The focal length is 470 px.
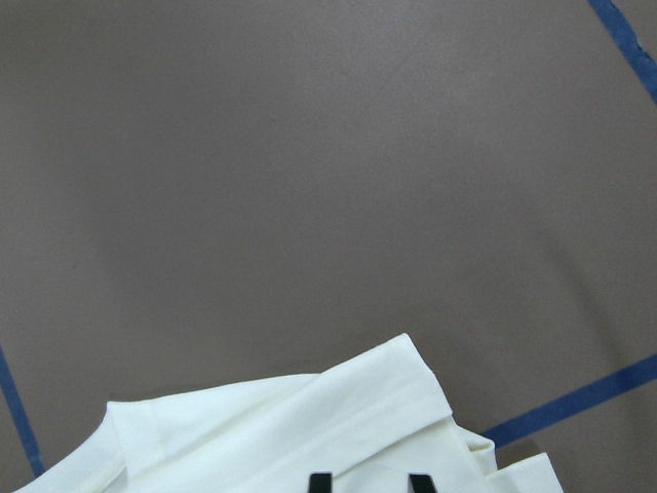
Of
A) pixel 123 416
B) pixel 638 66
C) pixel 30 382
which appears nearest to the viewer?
pixel 638 66

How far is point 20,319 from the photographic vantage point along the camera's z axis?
29.7cm

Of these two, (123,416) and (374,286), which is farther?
(123,416)

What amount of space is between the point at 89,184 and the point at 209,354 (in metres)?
0.13

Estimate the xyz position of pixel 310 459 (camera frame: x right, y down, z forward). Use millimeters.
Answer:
(-10, 111, 245)

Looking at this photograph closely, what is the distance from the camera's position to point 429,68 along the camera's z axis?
0.25m

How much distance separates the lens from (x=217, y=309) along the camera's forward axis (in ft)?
0.88

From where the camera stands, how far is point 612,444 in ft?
0.72

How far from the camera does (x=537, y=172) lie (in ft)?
0.78

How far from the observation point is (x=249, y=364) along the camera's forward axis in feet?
0.86

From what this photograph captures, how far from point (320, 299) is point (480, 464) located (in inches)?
4.37

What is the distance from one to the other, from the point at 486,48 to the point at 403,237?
0.352 feet

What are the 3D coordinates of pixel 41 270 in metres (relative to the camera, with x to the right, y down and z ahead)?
(-0.180, 0.016, 0.297)

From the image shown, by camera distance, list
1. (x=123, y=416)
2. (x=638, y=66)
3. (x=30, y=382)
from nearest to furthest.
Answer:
(x=638, y=66) < (x=123, y=416) < (x=30, y=382)

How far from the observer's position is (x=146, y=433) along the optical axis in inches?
10.45

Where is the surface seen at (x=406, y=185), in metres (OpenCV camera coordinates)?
(0.040, -0.031, 0.250)

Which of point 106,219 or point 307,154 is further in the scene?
point 106,219

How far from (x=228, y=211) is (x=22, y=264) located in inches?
5.65

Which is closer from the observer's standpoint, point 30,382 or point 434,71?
point 434,71

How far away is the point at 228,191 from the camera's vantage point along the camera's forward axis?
273mm

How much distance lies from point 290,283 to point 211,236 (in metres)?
0.05

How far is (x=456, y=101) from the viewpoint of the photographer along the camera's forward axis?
0.814ft

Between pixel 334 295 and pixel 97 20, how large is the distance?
23.4cm
